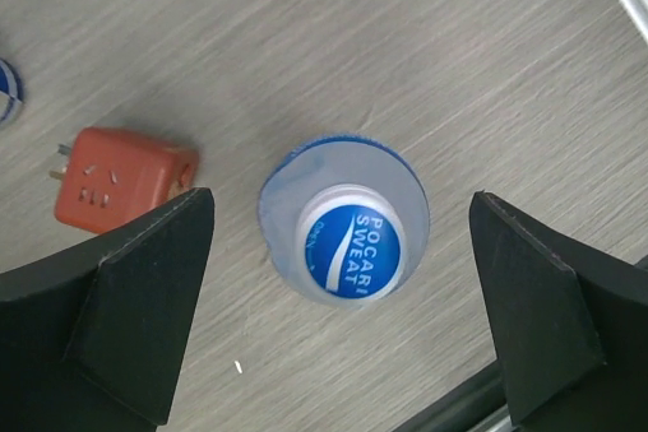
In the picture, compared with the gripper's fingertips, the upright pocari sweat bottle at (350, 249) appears lower.
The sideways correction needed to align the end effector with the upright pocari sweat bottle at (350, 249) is 3 millimeters right.
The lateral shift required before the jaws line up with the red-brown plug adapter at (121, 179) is 122 millimeters left.
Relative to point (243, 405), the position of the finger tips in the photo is higher.
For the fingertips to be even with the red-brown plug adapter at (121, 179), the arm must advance 78 millimeters.
